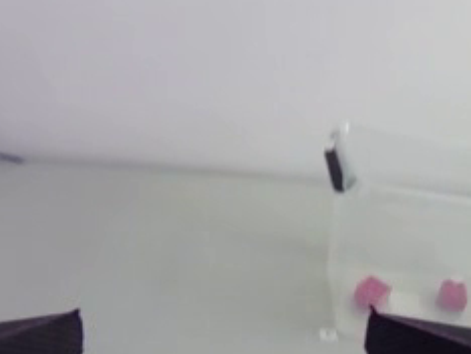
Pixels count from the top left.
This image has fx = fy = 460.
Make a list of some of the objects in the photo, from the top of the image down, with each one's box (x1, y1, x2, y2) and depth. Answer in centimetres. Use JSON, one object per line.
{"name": "pink block", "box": [354, 276, 390, 310], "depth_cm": 41.5}
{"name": "pink block", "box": [437, 280, 469, 312], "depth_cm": 41.1}

